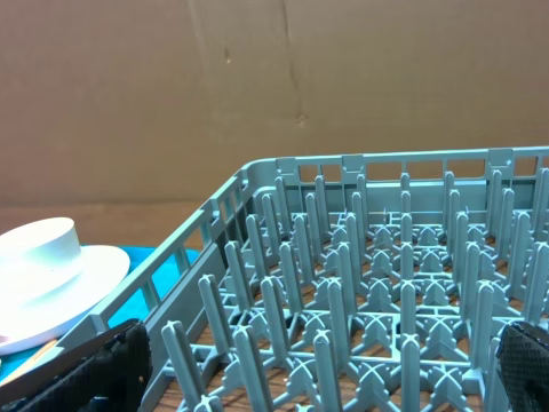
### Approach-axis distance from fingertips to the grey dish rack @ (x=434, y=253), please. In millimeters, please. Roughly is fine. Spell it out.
two hundred eighty-six millimetres

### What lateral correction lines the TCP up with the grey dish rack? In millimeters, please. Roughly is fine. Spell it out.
right by one hundred twenty-one millimetres

